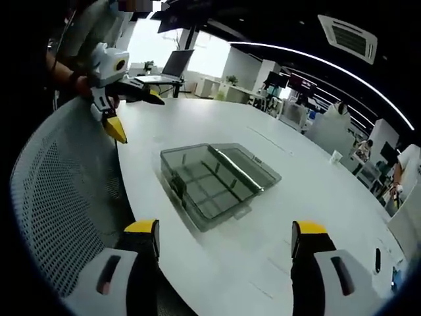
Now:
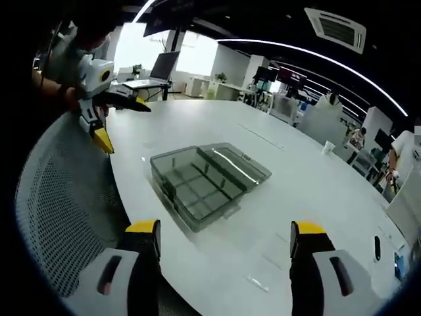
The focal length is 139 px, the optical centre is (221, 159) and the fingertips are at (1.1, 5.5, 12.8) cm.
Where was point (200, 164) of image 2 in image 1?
[211, 162]
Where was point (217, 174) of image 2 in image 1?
[228, 173]
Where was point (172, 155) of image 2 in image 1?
[183, 151]
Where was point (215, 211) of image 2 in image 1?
[225, 212]
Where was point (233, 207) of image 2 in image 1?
[244, 208]
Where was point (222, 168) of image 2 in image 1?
[233, 169]
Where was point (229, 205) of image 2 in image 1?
[240, 206]
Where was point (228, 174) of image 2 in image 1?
[239, 175]
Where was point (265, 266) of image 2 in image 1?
[271, 271]
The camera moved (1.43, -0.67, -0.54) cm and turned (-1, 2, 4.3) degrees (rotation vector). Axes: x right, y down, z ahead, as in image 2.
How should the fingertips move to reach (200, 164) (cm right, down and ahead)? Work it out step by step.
Same point in image 1: (211, 162)
Lens distortion: small
Corrected for the turn = (211, 162) rotated by (1, -2, -4.3) degrees = (206, 161)
Disparity in x = 206 - 200 = 6 px, too small to triangulate
Depth ≈ 32.3 cm
Right of the camera ≈ -5.0 cm
Down from the camera ≈ 1.0 cm
Offset = (right, down, depth) - fingertips = (-5.0, 1.0, 32.3) - (1.1, 5.5, 12.8) = (-6.1, -4.5, 19.5) cm
Between the fingers? no
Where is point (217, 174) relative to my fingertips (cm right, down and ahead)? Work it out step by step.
Same point in image 1: (228, 173)
Lens distortion: small
Corrected for the turn = (228, 173) rotated by (1, -2, -4.3) degrees = (224, 170)
Disparity in x = 224 - 217 = 7 px, too small to triangulate
Depth ≈ 29.3 cm
Right of the camera ≈ -0.9 cm
Down from the camera ≈ 3.0 cm
Offset = (right, down, depth) - fingertips = (-0.9, 3.0, 29.3) - (1.1, 5.5, 12.8) = (-2.0, -2.5, 16.5) cm
Between the fingers? no
